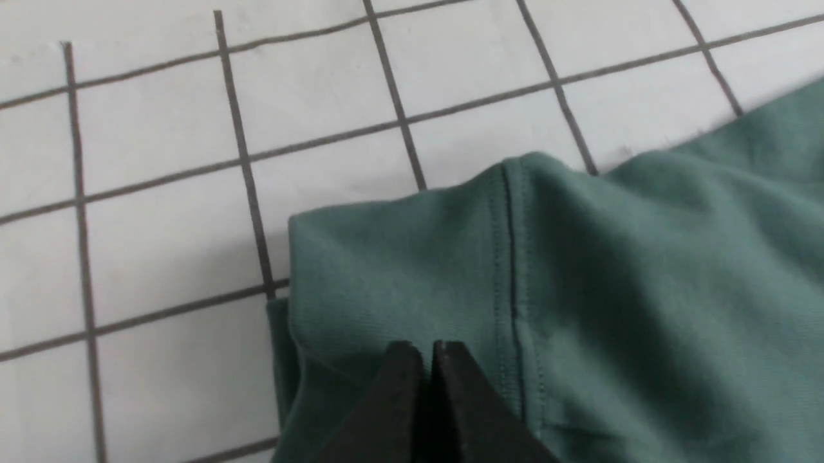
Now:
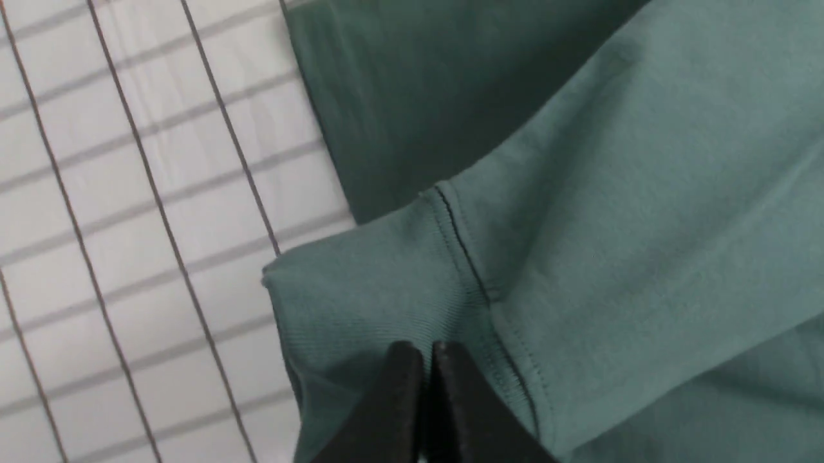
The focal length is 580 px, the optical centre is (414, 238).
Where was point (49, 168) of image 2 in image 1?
out of view
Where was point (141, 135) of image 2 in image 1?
out of view
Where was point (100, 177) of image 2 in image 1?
out of view
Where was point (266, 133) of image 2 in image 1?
out of view
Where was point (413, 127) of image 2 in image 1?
out of view
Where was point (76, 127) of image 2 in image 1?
out of view
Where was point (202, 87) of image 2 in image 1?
[68, 435]
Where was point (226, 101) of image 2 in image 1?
out of view
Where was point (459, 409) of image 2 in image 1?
on the gripper
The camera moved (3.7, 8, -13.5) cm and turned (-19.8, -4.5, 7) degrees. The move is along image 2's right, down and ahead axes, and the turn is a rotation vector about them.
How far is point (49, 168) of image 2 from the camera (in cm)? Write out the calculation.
Same point in image 1: out of view, so can't triangulate
Depth by eye ~ 29.8 cm
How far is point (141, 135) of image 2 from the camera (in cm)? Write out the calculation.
Same point in image 1: out of view, so can't triangulate
Depth by eye ~ 29.2 cm
